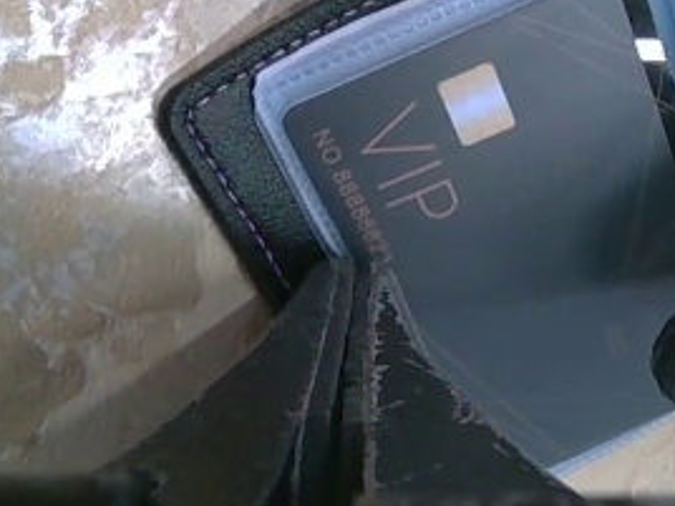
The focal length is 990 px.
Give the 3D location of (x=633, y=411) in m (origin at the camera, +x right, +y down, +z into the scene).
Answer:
(0.051, 0.027, 0.169)

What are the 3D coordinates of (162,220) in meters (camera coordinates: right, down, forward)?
(-0.024, -0.005, 0.137)

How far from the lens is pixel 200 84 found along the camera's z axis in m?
0.13

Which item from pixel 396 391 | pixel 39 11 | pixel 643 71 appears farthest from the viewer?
pixel 643 71

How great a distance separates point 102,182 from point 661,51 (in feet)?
0.27

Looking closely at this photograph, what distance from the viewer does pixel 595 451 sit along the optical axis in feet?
0.57

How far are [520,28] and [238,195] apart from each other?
4.7 centimetres

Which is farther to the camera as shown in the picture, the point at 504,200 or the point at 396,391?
the point at 504,200

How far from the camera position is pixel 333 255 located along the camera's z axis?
0.15 m

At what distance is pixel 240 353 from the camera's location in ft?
0.49

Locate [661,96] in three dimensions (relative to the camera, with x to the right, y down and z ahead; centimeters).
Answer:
(4.8, -2.3, 14.2)

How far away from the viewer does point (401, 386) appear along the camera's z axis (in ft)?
0.32

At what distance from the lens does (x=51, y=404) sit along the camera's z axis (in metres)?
0.14

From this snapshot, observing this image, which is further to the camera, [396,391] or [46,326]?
[46,326]

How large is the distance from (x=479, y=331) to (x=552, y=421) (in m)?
0.02

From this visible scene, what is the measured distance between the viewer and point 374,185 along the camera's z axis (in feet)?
0.47

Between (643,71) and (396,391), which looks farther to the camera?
(643,71)

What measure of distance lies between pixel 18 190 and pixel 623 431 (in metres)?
0.11

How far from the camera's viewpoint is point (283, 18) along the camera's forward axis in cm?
13.8

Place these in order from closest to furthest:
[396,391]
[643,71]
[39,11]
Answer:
[396,391] < [39,11] < [643,71]

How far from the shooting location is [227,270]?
0.14 meters
